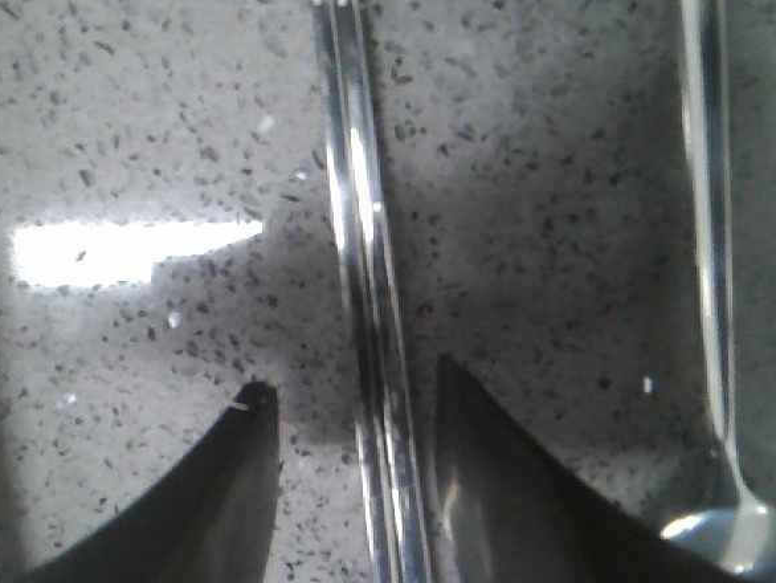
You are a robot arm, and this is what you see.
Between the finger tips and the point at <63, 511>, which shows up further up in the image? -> the finger tips
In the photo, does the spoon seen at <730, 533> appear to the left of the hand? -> nope
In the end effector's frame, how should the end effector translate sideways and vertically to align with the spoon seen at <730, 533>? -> right by 3.1 inches; down by 1.4 inches
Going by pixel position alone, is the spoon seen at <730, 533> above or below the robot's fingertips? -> below
